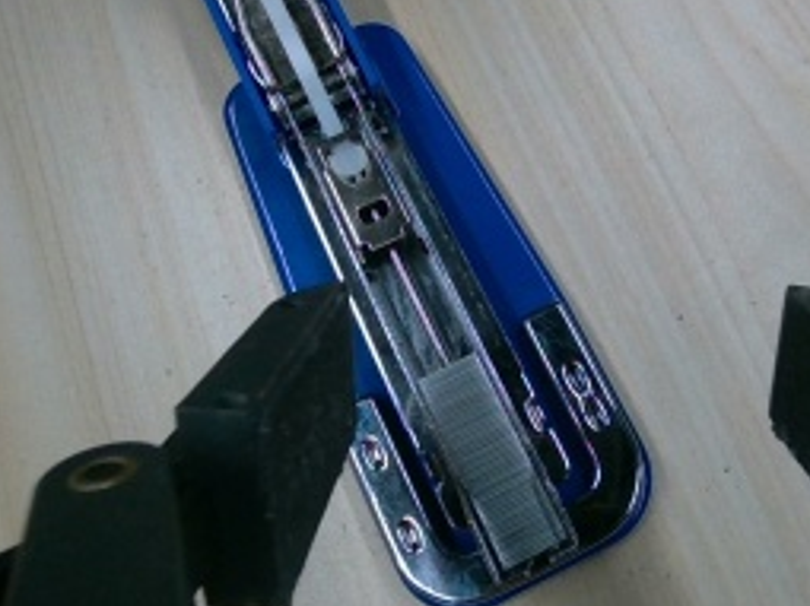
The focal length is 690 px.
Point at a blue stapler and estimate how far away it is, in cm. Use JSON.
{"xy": [497, 455], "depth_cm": 12.6}
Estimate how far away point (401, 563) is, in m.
0.136
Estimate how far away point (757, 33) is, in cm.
17.5
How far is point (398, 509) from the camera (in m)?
0.138
